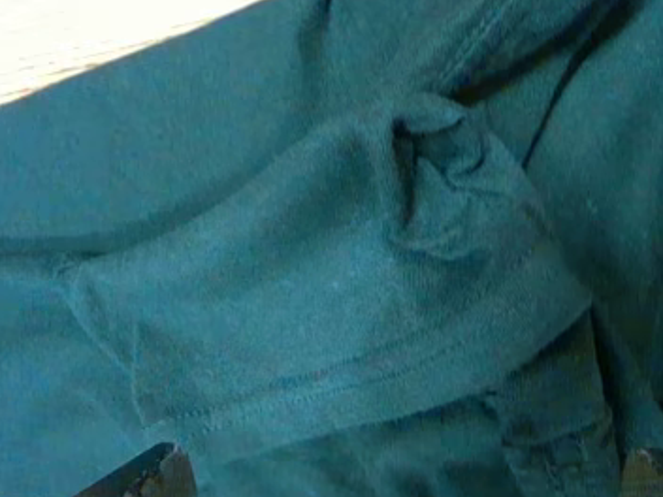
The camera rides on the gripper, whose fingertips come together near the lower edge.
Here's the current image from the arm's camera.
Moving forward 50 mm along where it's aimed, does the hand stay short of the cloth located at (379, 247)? yes
